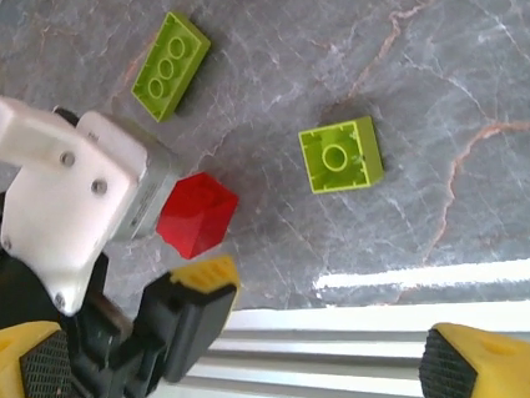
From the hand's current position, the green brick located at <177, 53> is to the left.
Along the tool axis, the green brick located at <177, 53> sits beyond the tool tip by 0.23 meters.
